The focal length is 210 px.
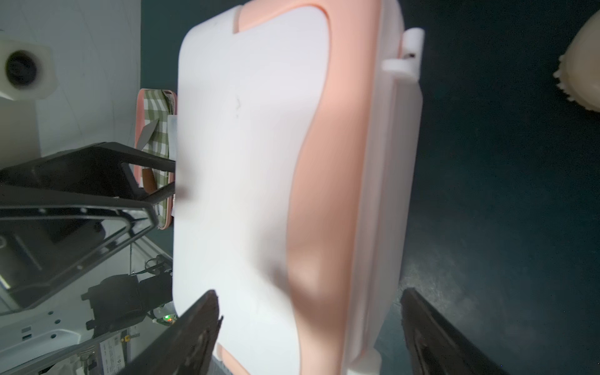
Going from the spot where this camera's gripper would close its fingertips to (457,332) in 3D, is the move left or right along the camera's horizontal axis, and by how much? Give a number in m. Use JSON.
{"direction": "right", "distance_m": 0.049}

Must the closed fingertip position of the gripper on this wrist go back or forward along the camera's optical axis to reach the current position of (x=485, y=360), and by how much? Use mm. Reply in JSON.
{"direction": "back", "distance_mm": 37}

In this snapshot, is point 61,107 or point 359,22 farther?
point 61,107

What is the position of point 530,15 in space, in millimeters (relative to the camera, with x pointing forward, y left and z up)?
(164, -176, 123)

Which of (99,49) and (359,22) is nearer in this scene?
(359,22)

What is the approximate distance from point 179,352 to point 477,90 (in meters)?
0.259

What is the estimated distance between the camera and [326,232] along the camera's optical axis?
96 mm

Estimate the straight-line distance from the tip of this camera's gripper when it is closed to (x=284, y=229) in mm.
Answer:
33

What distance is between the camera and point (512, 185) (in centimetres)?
17.1

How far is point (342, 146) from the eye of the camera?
3.45 inches

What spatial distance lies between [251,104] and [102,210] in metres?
0.109

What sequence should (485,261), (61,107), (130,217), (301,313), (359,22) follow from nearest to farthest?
1. (359,22)
2. (301,313)
3. (130,217)
4. (485,261)
5. (61,107)

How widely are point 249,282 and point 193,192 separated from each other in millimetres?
73

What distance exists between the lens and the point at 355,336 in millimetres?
107

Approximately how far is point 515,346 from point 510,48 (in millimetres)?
227

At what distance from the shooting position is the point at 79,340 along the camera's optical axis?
0.353 meters

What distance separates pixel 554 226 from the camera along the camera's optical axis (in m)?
0.158

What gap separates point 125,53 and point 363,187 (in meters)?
0.786

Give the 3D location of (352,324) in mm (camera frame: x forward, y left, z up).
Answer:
(104, -24, -65)

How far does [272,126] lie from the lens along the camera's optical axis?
0.104 m

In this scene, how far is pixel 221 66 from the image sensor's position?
0.415 feet

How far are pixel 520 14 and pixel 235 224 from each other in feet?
0.863

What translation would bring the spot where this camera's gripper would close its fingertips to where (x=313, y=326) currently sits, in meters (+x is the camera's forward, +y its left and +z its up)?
(0.011, -0.004, -0.016)

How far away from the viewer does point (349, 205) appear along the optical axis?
0.301 feet

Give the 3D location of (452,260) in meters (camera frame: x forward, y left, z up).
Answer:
(0.195, -0.137, -0.066)

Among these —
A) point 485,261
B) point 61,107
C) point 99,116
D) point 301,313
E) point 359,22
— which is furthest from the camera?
point 99,116

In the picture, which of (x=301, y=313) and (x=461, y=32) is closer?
(x=301, y=313)
